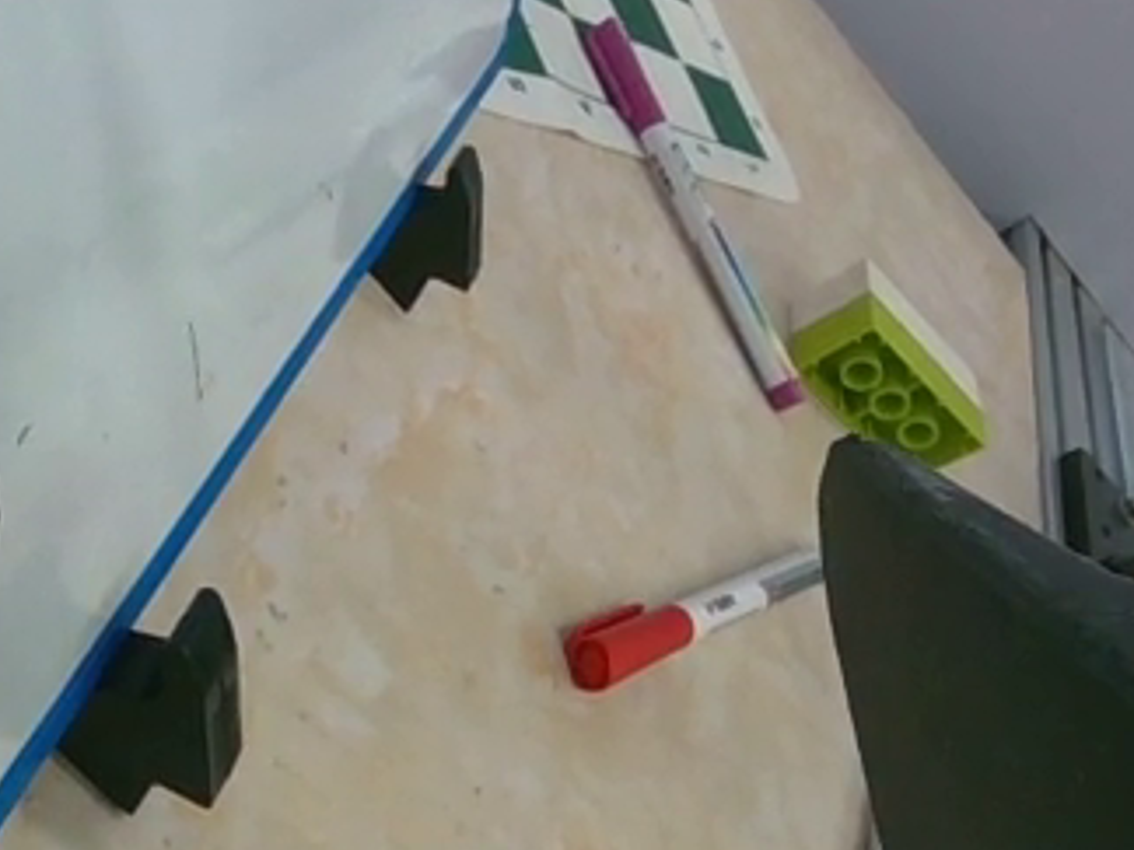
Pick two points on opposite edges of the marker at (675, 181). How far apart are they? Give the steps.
Physical span ≈ 14.0 cm
Edges: (595, 23), (790, 407)
Span in the image = √((790 - 595)² + (407 - 23)²) = 431 px
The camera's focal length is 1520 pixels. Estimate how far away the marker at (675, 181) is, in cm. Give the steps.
Distance from the camera = focal length · physical span / span in the image = 1520 · 14.0 / 431 = 49.4 cm
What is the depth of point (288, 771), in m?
0.255
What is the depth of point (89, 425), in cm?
19.0
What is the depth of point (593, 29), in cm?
51.6
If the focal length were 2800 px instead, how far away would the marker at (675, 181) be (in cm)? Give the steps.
Distance from the camera = focal length · physical span / span in the image = 2800 · 14.0 / 431 = 91.0 cm
